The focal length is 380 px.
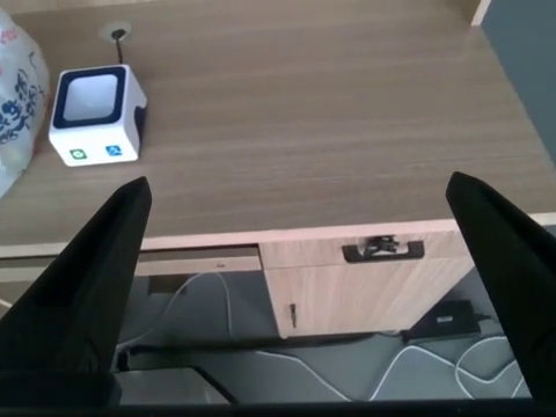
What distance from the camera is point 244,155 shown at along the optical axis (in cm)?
47.4

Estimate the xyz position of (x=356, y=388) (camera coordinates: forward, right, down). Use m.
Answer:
(0.986, 0.201, 0.466)

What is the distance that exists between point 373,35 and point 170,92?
1.053ft

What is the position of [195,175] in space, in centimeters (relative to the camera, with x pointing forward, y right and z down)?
(46.1, -10.1, -4.0)

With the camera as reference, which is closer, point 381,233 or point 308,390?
point 381,233

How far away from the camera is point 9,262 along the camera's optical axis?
51.9 centimetres

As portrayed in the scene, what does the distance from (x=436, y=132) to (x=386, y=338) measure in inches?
28.81

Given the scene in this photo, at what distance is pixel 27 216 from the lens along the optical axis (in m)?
0.440

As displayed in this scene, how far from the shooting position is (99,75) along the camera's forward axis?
46.8 centimetres

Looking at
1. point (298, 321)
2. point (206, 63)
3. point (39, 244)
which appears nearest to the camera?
point (39, 244)

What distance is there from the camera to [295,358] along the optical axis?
3.346 feet

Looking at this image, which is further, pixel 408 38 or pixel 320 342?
pixel 320 342

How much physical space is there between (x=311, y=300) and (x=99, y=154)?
43.8 centimetres

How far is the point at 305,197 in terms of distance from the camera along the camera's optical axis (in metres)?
0.438

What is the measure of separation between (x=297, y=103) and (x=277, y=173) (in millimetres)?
119

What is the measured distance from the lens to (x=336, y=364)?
101.4 cm

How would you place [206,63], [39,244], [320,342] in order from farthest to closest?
[320,342] > [206,63] > [39,244]

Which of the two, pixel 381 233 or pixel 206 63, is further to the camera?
pixel 206 63

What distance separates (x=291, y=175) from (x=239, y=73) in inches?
7.98

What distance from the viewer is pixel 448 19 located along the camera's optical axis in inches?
23.60

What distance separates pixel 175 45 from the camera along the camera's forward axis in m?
0.601

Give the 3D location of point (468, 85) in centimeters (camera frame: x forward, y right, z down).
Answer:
(52.3, 25.9, -16.8)

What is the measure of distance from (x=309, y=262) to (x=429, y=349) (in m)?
0.686
